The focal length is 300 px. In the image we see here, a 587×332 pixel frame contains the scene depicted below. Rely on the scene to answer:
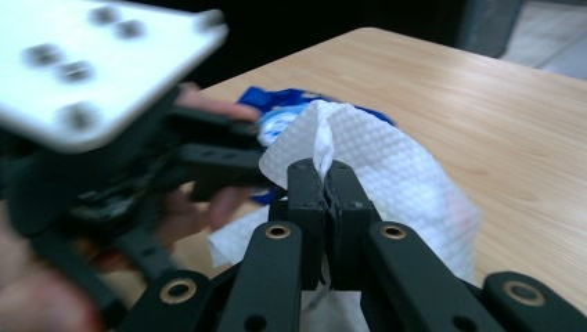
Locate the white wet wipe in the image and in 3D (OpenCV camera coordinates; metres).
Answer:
(374, 158), at (0.038, -0.003, 0.138)

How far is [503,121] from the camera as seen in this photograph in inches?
13.28

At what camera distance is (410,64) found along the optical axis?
464 mm

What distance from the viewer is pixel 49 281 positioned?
80 millimetres

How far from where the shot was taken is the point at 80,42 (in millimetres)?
61

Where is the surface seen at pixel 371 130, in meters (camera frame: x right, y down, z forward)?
(0.035, -0.016, 0.134)

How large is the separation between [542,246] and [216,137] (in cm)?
24.7

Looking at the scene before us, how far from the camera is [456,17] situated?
1.22 metres

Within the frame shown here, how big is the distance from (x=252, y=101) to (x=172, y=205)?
0.23 metres

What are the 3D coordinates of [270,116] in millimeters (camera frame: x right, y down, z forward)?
(-24, -54, 332)

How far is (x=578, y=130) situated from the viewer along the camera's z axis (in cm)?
31.3

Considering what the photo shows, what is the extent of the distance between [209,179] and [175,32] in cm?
7.7

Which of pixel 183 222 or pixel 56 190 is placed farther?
pixel 183 222

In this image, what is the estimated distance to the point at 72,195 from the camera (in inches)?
3.28

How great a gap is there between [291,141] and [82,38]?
0.09m

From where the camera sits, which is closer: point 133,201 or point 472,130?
point 133,201

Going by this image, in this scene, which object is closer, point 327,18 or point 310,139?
point 310,139

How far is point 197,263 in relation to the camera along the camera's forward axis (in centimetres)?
24.1
